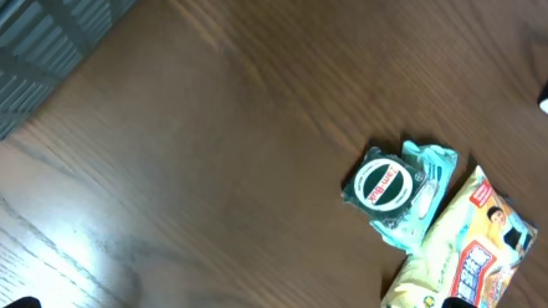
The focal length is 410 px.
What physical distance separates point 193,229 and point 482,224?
0.312 metres

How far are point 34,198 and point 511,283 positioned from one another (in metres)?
0.549

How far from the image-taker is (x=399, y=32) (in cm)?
45.9

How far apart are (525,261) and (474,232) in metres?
0.115

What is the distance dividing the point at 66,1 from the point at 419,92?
0.374 m

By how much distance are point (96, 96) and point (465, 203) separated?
397mm

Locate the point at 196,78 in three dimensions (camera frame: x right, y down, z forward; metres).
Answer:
(-0.078, -0.075, 0.403)

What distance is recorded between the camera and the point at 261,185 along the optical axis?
424mm

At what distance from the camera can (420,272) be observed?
44.0cm

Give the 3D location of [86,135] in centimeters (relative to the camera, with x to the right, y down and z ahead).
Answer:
(-18.2, -1.8, 37.6)

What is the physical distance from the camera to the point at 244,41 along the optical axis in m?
0.414

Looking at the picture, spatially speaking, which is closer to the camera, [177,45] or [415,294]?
[177,45]

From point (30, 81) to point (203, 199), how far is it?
0.197 metres

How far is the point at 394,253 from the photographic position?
467mm

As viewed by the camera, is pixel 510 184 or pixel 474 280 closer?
pixel 474 280

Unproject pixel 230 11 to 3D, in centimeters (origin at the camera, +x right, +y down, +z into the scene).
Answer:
(-4.5, -14.2, 41.0)

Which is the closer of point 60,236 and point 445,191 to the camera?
point 60,236

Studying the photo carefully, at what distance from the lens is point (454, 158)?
1.477 feet

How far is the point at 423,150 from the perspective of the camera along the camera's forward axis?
0.441 m

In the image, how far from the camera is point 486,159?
493 millimetres

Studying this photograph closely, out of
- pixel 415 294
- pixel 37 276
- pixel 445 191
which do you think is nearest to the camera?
pixel 37 276

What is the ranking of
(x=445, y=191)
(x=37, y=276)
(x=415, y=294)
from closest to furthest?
(x=37, y=276) < (x=415, y=294) < (x=445, y=191)

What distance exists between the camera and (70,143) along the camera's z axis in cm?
37.3
